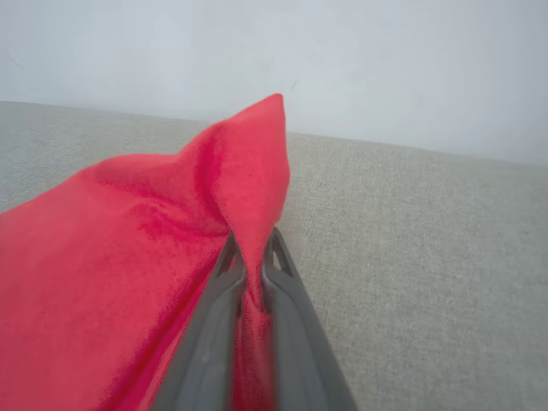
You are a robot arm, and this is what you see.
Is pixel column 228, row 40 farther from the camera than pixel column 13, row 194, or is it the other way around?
pixel column 228, row 40
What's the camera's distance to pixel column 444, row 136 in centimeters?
40.4
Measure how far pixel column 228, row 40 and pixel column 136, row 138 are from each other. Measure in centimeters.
21.3
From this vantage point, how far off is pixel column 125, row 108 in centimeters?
52.7
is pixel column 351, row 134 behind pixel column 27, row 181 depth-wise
yes
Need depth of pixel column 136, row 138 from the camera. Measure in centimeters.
29.7
